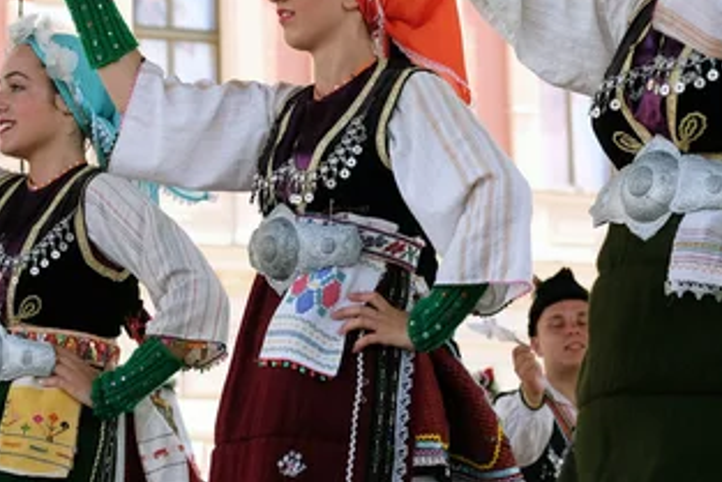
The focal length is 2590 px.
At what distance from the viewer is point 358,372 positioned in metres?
4.51

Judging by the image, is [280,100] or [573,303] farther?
[573,303]

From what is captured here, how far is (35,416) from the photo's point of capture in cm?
509

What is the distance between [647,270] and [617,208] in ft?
0.44

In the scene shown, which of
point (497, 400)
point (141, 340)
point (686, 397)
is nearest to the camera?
point (686, 397)

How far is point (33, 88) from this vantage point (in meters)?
5.40

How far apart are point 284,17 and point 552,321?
8.64ft

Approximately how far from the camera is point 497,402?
7.14 m

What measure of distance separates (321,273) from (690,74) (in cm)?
95

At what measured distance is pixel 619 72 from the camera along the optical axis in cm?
399

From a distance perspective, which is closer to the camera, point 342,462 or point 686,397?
point 686,397

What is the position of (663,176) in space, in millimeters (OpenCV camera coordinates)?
(448, -95, 3819)

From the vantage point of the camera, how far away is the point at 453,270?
14.4ft

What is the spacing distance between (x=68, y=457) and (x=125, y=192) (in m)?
0.54

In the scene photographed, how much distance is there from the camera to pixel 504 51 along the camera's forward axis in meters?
15.7

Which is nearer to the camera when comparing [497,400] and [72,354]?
[72,354]

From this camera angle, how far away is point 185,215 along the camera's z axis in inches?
581

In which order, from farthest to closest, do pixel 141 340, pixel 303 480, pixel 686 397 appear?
1. pixel 141 340
2. pixel 303 480
3. pixel 686 397

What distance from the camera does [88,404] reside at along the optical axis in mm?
5127

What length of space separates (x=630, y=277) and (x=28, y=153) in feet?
6.37

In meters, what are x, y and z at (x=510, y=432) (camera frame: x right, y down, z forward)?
(0.39, 0.50, 6.74)

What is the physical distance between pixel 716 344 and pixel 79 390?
178cm

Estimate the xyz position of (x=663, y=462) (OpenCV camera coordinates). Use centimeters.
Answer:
(43, 31, 364)
